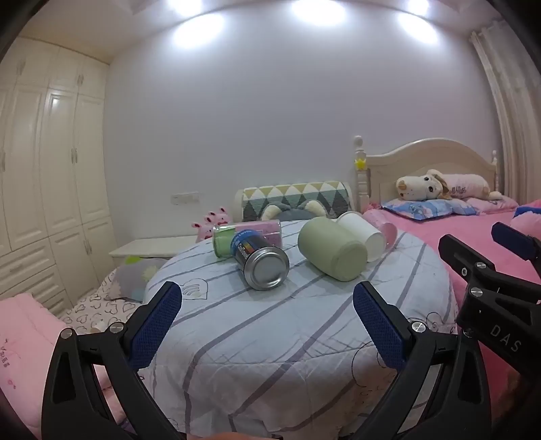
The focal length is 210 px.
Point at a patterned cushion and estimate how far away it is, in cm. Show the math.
Pixel: (333, 196)
Endpoints: (242, 202), (349, 199)
Span in pixels = √((349 − 242)² + (202 − 199)²) = 107 px
True span ≈ 65.6 cm
Distance = focal length × true span / span in pixels = 210 × 65.6 / 107 = 128.7 cm
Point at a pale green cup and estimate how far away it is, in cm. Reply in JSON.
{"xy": [329, 246], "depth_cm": 27.3}
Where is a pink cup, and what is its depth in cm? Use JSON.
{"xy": [374, 217], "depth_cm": 36.5}
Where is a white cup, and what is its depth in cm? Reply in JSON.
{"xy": [350, 220], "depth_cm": 34.5}
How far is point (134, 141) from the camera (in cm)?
145.6
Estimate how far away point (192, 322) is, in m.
0.21
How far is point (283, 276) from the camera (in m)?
0.28
